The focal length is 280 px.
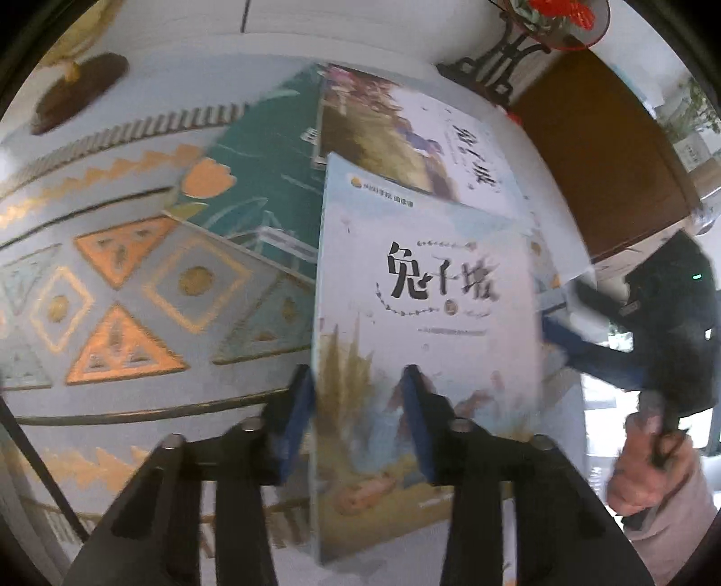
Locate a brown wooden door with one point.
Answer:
(600, 158)

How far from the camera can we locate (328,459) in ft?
0.388

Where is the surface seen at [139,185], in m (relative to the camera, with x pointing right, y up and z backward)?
(-0.140, 0.074, -0.126)

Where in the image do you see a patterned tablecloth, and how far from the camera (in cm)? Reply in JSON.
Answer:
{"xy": [122, 289], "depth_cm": 11.0}

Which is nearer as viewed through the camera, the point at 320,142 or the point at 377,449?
the point at 377,449

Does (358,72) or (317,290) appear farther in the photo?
(358,72)

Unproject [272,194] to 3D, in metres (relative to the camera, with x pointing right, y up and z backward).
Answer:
(-0.051, 0.064, -0.154)

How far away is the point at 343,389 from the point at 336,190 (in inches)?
4.55

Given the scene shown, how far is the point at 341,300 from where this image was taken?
0.146 m

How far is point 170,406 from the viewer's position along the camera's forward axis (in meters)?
0.106

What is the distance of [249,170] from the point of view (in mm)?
153

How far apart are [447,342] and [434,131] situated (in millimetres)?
203

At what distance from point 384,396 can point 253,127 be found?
0.651 feet

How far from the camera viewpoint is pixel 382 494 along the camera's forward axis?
119 mm

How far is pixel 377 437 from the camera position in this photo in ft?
0.425

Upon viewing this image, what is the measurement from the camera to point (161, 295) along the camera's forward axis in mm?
119

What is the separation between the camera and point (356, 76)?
0.217 meters

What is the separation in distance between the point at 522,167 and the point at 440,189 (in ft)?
0.695

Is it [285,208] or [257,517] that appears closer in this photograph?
[257,517]
